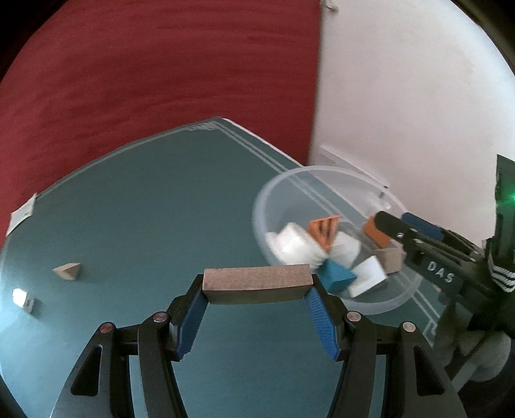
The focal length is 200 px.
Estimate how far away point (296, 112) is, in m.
0.751
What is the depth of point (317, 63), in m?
0.629
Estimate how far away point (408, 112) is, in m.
0.460
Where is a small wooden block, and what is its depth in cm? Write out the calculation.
Location: (322, 230)
Edges: (308, 228), (336, 234)
Size in the image = √((336 - 308)² + (234 - 228)²) = 29 px
True size ≈ 3.1 cm
Depth = focal length × true size / size in the image = 200 × 3.1 / 29 = 21.4 cm
